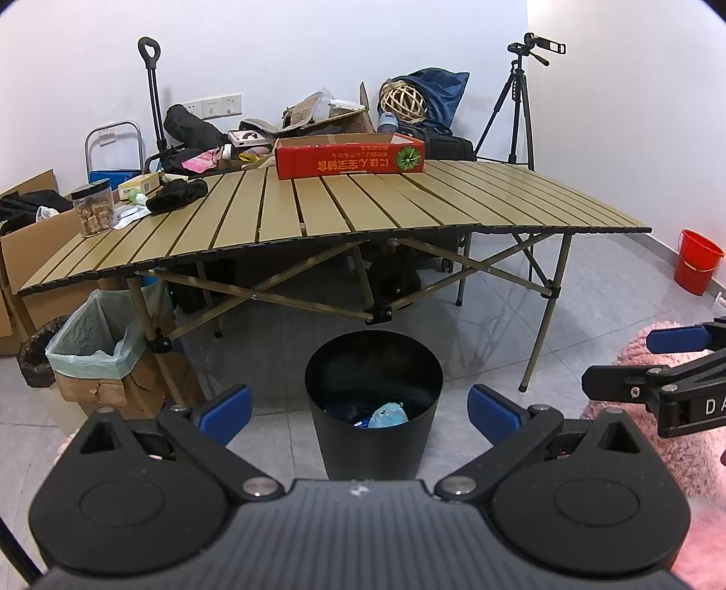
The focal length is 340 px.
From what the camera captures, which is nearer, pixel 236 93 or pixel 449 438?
pixel 449 438

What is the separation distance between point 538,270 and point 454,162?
1.353ft

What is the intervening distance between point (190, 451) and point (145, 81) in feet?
5.26

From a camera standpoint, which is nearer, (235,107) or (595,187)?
(235,107)

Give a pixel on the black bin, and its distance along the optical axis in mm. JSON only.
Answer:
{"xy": [373, 404], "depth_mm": 705}

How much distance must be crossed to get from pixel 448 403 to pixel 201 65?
1547mm

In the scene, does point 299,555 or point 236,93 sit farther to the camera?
point 236,93

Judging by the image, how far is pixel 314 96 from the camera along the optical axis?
1056 millimetres

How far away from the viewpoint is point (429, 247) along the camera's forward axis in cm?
53.0

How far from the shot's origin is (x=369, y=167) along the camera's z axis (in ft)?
2.32

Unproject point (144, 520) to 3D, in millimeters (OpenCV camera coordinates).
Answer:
(-38, 38, 42)

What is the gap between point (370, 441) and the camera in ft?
1.50

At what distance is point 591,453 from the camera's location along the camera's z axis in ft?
0.20

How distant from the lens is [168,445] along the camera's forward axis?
77 millimetres

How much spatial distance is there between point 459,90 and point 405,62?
0.973 feet

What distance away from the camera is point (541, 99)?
170.7 centimetres

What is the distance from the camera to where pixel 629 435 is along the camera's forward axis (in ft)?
0.22

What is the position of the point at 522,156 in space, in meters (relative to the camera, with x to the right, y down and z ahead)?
(0.839, -0.769, 1.504)
